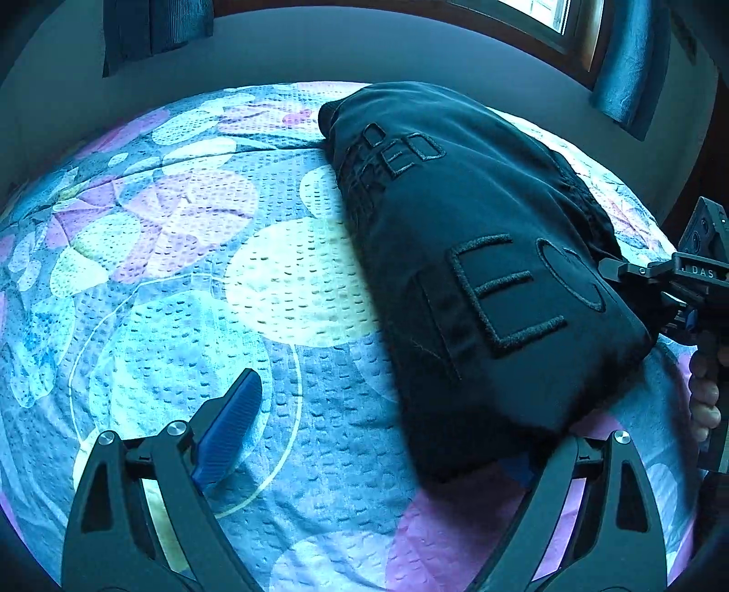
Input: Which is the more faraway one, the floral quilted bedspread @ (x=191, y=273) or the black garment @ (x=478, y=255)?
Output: the floral quilted bedspread
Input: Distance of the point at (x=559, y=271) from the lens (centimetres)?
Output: approximately 8.2 centimetres
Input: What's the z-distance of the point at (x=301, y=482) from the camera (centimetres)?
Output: approximately 9.3 centimetres
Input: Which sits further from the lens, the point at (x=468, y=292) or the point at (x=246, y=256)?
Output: the point at (x=246, y=256)
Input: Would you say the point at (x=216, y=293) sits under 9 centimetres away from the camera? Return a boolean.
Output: false
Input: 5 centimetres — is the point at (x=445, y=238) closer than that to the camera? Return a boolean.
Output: false
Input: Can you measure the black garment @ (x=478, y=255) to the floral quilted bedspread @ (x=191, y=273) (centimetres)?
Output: approximately 15.9 centimetres
